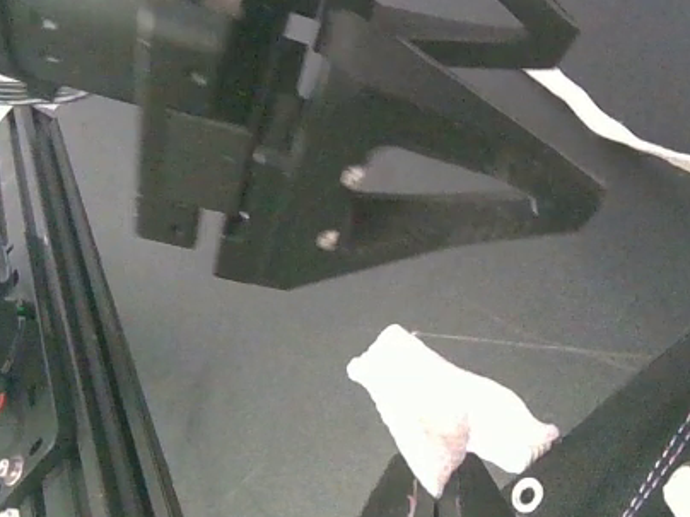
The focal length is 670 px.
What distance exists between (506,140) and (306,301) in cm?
17.6

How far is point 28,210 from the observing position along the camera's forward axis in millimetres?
521

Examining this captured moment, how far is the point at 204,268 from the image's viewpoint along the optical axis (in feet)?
1.167

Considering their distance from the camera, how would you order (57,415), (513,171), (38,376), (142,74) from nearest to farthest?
1. (142,74)
2. (513,171)
3. (57,415)
4. (38,376)

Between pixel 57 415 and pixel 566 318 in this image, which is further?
pixel 57 415

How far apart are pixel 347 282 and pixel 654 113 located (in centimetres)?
13.7

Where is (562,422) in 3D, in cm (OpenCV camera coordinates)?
(6.7, 5.1, 20.0)

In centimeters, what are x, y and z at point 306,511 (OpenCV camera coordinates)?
(-1.4, 9.3, 25.0)

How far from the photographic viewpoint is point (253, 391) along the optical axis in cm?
29.4

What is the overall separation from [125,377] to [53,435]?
0.142 ft

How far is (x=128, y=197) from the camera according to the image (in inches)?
17.39

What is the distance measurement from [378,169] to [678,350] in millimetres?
171

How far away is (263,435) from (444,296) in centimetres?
9.6

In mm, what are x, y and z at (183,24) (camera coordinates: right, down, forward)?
(-25, -37, 109)

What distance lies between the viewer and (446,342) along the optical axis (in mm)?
240

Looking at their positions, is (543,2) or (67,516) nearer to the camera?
(543,2)

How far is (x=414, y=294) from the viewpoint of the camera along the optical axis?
259 millimetres

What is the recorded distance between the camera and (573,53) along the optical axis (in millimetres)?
258

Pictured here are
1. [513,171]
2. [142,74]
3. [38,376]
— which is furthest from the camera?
[38,376]

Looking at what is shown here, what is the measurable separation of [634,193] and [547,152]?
0.096m

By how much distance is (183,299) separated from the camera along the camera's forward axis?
1.164 ft

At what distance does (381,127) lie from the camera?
12.1 centimetres
